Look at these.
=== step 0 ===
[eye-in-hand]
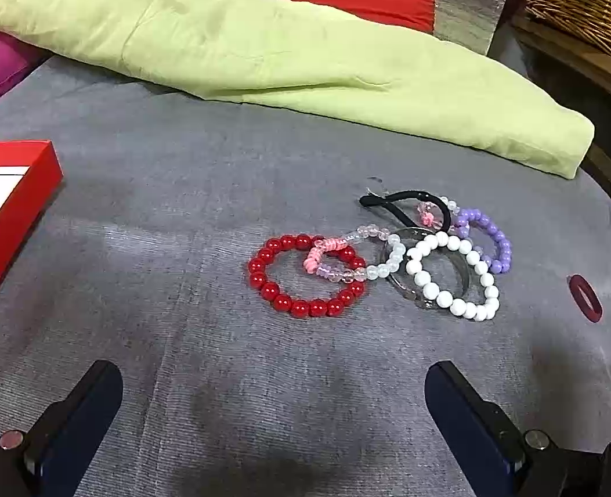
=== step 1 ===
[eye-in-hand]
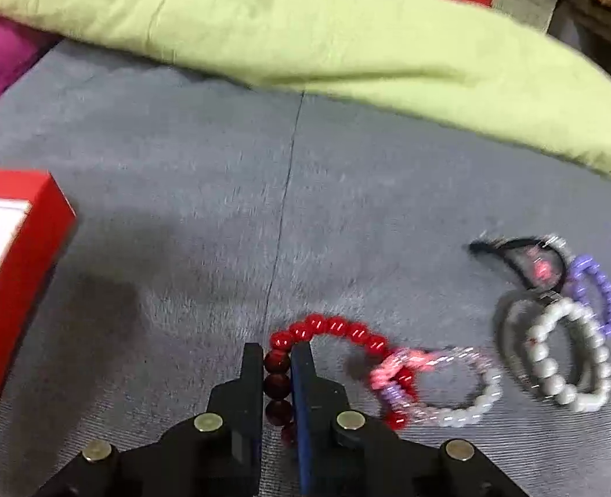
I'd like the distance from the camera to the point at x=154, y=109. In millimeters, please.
243 millimeters.

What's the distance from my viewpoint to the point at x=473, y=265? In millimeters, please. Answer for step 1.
184 millimeters.

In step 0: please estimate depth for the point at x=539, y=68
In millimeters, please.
816 millimeters.

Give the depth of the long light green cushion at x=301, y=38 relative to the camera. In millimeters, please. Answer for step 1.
252 millimeters.

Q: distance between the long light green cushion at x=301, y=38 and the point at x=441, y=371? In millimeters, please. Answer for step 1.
255 millimeters.

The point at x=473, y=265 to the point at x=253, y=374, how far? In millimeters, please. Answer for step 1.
141 millimeters.

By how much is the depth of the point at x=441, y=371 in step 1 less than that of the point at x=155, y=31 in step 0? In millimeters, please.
150 millimeters.

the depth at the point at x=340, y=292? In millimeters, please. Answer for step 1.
163 millimeters.

